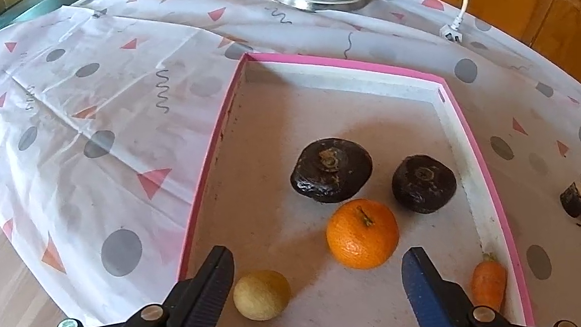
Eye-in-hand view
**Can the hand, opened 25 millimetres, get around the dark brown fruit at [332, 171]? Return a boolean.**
false

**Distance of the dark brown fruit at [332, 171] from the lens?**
180 millimetres

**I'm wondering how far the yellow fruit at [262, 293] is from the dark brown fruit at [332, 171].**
81 millimetres

